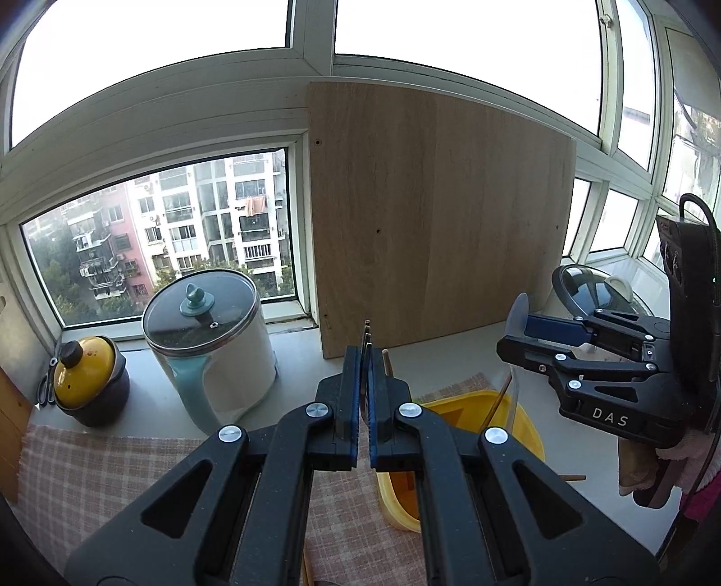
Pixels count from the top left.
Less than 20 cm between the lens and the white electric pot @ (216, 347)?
nope

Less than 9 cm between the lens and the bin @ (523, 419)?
nope

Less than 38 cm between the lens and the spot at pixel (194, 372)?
yep

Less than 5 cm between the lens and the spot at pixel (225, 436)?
nope

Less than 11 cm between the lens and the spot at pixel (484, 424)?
nope

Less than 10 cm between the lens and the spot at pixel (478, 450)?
yep

